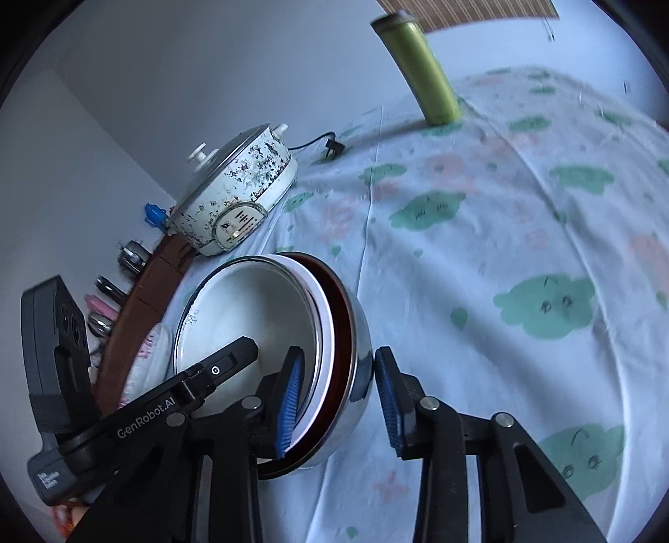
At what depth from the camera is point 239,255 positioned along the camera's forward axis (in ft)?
1.278

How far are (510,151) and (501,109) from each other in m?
0.141

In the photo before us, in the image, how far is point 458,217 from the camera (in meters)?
0.185

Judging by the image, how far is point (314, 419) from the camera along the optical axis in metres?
0.091

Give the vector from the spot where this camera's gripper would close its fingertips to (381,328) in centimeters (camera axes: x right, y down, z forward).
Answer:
(2.9, -0.9, 4.0)

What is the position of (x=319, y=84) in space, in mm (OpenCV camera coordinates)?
(-113, -1319, 1281)

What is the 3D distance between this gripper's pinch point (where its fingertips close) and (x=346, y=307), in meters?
0.033

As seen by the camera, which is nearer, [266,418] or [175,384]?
[266,418]

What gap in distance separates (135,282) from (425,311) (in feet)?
7.456

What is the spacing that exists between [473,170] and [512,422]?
0.226 m

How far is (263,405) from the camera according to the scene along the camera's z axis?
7.7 cm

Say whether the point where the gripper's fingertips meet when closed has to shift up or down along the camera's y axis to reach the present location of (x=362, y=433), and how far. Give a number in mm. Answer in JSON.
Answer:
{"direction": "down", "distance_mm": 48}

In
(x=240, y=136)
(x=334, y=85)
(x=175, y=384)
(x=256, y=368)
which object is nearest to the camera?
(x=175, y=384)

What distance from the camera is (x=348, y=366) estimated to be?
100 millimetres

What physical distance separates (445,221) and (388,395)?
15.6cm

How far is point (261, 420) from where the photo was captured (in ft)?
0.237

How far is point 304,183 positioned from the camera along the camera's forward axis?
41.1 cm

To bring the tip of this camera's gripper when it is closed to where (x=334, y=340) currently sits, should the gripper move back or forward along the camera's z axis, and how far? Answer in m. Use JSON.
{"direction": "back", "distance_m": 0.027}

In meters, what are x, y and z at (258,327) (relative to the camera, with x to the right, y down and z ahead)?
(-0.051, 0.026, 0.160)

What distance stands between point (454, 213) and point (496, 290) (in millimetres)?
83

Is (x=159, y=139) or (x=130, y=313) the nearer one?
(x=130, y=313)

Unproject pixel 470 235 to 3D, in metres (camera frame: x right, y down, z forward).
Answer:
(0.099, -0.038, 0.170)

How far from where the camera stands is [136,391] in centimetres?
29.7

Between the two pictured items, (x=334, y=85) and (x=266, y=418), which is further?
(x=334, y=85)

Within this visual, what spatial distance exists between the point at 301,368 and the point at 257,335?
0.063 meters

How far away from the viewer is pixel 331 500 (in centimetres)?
11.2

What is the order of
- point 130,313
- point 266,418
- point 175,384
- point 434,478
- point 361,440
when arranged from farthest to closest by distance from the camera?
point 130,313 > point 361,440 > point 175,384 > point 266,418 > point 434,478
